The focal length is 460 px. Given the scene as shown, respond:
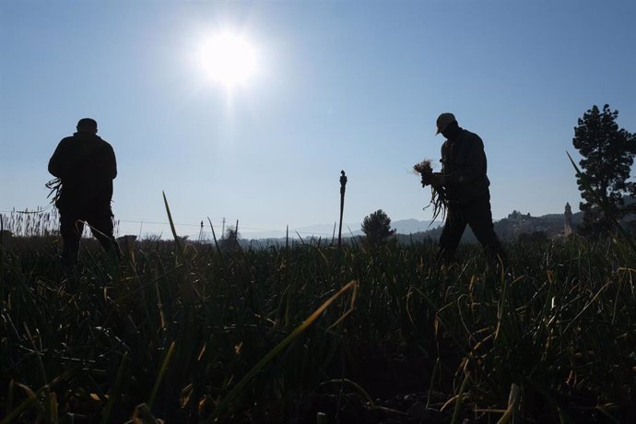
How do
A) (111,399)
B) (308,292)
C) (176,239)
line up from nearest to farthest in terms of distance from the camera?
(111,399) < (176,239) < (308,292)

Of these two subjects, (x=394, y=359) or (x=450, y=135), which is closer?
(x=394, y=359)

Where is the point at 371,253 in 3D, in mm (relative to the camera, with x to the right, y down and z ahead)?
(360, 285, 3090)

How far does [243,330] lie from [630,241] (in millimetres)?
1137

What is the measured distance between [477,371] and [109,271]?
1716 mm

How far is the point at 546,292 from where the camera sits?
6.47 feet

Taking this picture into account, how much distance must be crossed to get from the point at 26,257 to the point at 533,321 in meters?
4.95

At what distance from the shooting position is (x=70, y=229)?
17.4ft

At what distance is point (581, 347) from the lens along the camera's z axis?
1.47m

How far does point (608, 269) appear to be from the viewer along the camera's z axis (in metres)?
2.35

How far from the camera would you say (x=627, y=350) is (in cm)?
146

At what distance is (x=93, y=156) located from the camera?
558cm

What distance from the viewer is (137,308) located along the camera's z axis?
1.83m

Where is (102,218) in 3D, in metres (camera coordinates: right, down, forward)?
(-2.69, 0.09, 5.68)

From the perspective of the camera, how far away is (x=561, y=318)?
1.64 metres

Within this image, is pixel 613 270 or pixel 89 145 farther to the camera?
pixel 89 145

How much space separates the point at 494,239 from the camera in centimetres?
488

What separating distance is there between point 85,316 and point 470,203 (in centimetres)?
430

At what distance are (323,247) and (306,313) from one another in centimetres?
172

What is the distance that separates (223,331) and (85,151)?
5.07 meters

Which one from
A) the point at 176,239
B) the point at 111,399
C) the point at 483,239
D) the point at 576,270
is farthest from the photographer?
the point at 483,239

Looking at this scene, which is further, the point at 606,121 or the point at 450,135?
the point at 606,121

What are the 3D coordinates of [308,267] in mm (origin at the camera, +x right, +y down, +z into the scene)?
(-50, 286, 2332)
